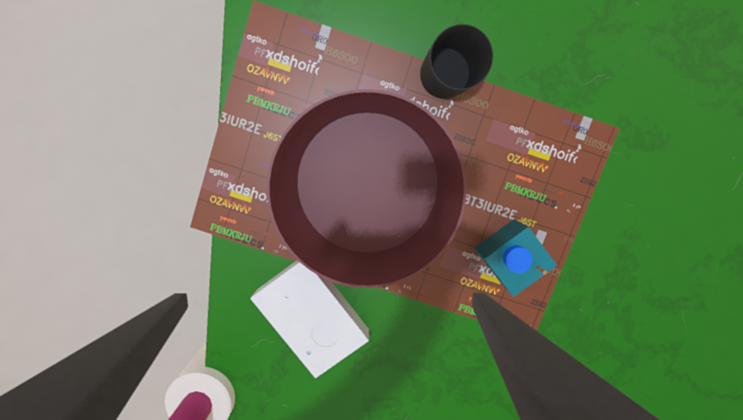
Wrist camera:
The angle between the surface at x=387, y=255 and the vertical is 16 deg.
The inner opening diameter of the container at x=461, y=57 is 6.2 centimetres.
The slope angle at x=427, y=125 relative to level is 82 deg.
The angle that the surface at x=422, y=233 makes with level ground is 73 deg.
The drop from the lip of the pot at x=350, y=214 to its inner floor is 9.4 centimetres.
